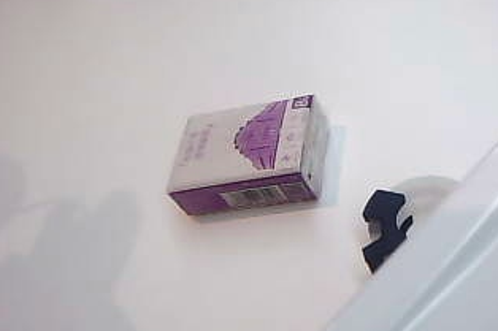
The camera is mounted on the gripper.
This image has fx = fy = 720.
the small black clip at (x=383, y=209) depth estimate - 0.316 m.
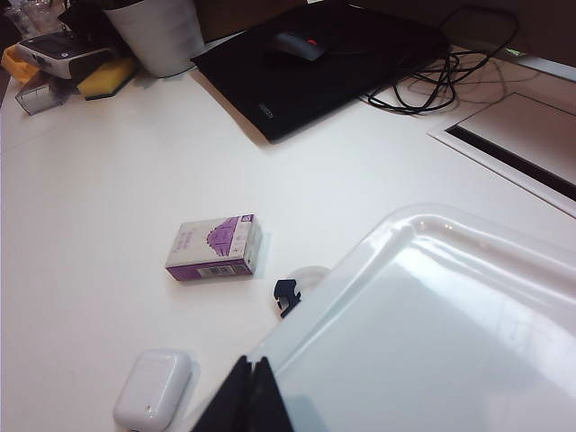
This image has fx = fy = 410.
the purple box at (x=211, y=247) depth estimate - 0.352 m.
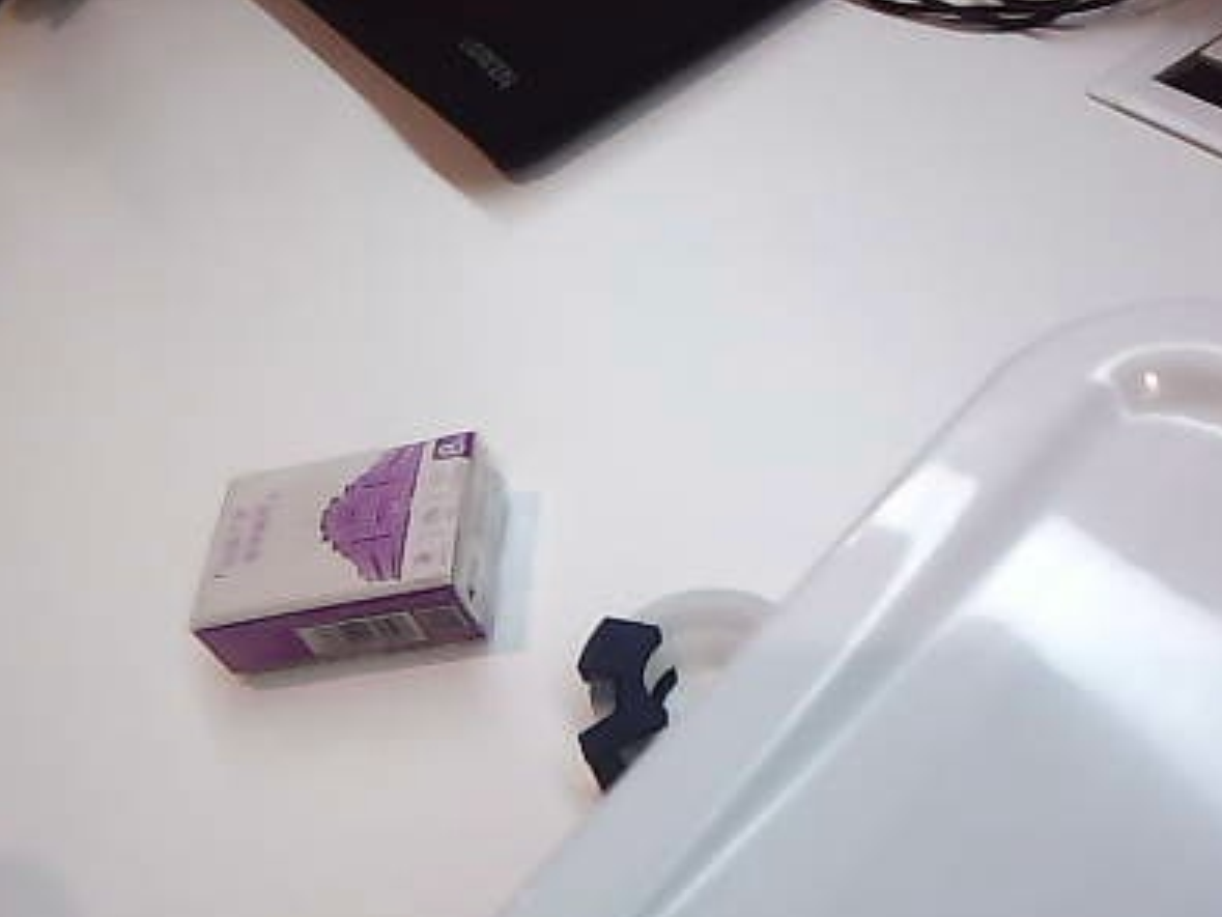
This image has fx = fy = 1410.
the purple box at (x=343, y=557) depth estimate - 0.351 m.
